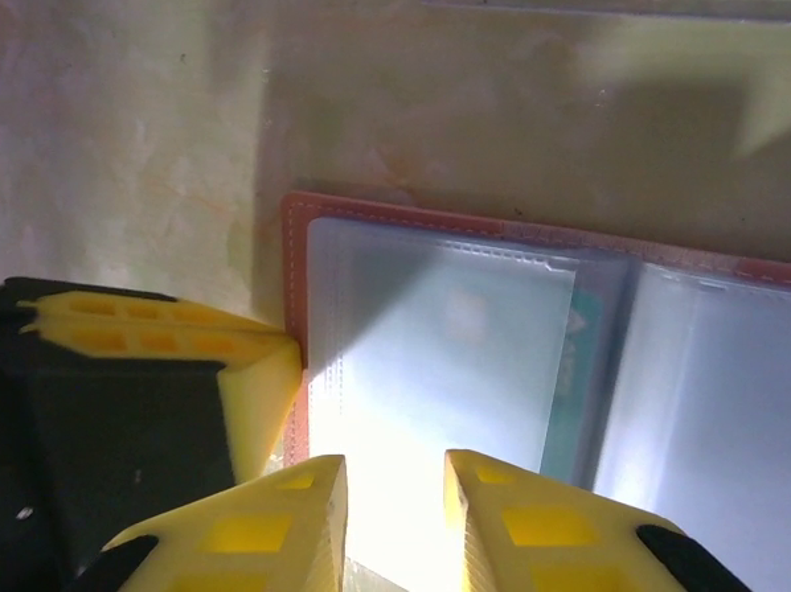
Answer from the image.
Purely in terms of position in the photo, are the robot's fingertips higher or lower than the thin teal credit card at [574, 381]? Lower.
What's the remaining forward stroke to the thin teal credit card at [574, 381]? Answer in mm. ~14 millimeters.
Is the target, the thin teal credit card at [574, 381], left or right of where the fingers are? Right.
